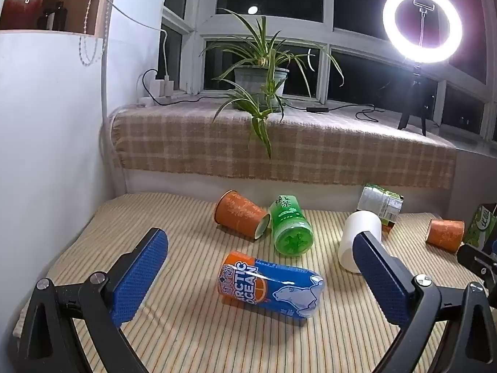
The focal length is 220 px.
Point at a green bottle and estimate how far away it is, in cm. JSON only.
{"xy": [290, 227], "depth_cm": 33.3}
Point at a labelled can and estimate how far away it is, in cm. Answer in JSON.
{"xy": [290, 291], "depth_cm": 22.2}
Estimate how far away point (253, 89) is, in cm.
53.3
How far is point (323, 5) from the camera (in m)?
0.94
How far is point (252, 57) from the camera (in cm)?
51.4
